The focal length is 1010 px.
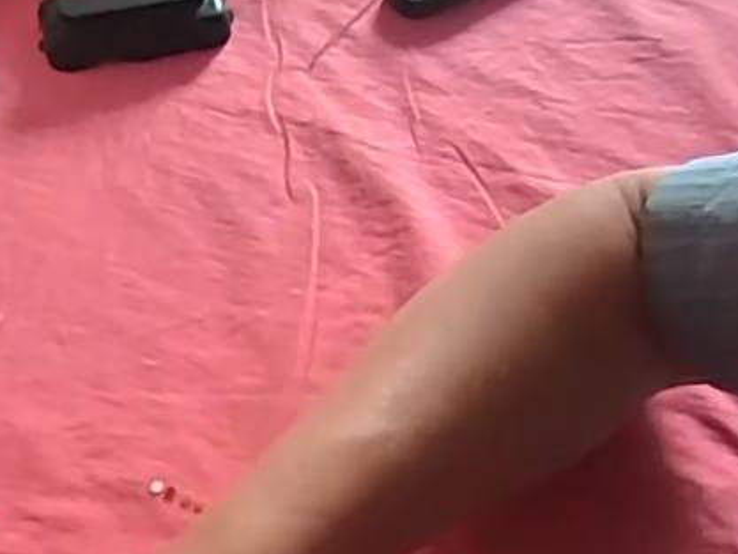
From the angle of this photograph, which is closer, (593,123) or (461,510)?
(461,510)

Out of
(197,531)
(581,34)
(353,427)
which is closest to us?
(197,531)

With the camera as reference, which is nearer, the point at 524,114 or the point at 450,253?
the point at 450,253

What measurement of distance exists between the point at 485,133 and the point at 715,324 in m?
0.236

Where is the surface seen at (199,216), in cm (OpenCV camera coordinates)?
(-8.7, -3.1, 52.2)

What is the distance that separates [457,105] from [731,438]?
9.30 inches

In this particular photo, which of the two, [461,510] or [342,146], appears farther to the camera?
[342,146]

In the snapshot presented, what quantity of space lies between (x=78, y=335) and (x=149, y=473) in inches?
3.32

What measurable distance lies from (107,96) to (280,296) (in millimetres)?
184

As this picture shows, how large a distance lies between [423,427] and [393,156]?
24.2 centimetres

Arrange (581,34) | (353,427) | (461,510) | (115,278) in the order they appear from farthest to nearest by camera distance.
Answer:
1. (581,34)
2. (115,278)
3. (461,510)
4. (353,427)

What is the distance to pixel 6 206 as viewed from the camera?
53.0 centimetres

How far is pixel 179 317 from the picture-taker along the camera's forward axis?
0.489 m

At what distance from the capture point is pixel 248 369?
0.470 metres

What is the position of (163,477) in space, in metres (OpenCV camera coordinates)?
(-0.088, 0.086, 0.437)

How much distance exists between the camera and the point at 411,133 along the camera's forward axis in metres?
0.559

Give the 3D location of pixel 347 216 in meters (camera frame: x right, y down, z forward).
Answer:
(-0.011, -0.031, 0.525)

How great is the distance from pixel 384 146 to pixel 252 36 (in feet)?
0.393

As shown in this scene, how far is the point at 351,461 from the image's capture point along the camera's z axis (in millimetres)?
315

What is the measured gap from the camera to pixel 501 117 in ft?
1.853

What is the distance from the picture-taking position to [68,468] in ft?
1.449

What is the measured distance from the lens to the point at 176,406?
46.0 cm

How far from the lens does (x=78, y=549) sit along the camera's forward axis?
1.375 feet
